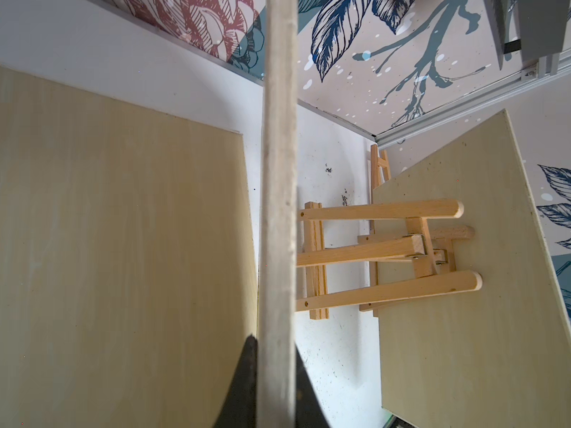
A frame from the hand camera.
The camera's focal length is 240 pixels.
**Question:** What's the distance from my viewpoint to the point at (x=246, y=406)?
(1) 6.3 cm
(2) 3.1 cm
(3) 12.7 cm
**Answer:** 1

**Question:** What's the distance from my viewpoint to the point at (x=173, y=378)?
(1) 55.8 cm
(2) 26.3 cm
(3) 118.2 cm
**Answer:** 2

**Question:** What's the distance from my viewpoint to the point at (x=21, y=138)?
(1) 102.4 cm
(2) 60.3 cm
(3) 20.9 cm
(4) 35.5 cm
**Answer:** 3

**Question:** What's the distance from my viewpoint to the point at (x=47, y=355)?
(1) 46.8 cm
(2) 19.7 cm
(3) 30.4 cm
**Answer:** 2

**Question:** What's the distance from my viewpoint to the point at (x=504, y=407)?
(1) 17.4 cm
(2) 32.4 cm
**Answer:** 2

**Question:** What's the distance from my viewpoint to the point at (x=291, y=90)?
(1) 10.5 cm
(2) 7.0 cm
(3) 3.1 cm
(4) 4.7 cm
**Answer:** 2

